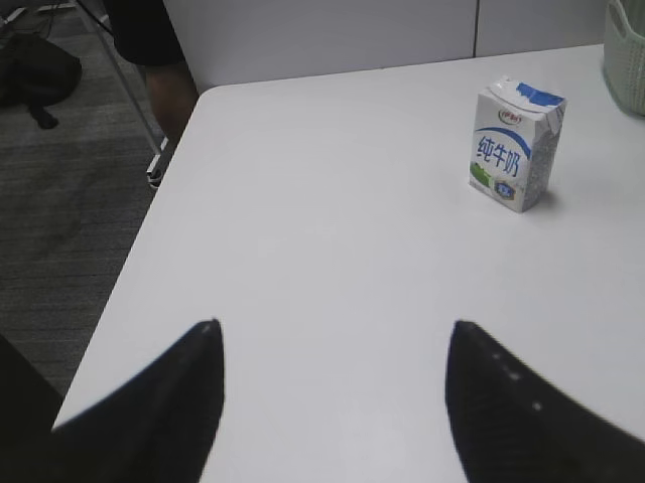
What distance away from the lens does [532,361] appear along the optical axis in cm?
36.3

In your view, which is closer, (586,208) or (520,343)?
(520,343)

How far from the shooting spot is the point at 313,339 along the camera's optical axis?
398 mm

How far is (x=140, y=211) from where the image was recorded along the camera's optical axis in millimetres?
1481

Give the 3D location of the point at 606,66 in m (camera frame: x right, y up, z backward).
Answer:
(0.327, 0.182, -0.578)

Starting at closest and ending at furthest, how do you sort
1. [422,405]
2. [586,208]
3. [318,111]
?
[422,405] < [586,208] < [318,111]

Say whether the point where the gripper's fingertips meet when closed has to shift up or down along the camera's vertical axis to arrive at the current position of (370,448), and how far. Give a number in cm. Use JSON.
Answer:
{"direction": "down", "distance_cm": 11.9}

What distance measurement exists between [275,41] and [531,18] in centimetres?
32.5

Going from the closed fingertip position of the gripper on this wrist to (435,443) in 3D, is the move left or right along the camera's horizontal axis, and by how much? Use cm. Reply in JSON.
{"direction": "right", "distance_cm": 7.3}

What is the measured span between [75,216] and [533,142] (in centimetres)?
142.6

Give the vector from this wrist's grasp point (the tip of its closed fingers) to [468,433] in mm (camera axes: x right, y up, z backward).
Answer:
(28, -12, 16)

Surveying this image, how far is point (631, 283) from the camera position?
1.304 feet

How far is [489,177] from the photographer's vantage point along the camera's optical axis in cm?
46.9

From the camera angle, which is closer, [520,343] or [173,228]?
[520,343]

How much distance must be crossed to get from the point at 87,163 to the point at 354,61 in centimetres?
131.3

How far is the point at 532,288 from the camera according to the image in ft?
1.332

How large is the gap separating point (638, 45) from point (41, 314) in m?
1.340

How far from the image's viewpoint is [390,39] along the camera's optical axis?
648 mm

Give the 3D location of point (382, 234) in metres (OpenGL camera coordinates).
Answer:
(0.056, -0.010, -0.466)

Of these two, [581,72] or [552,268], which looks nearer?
[552,268]

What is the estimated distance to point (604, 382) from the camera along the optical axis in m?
0.346

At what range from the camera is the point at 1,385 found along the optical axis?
49.6cm

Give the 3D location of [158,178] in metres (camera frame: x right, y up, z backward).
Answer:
(-0.500, 0.140, -1.516)

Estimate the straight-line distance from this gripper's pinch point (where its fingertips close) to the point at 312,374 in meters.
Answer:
0.270

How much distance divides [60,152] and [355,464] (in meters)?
1.745

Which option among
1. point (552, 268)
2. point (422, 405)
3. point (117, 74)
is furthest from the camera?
point (117, 74)

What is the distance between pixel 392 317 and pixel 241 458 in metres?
0.153
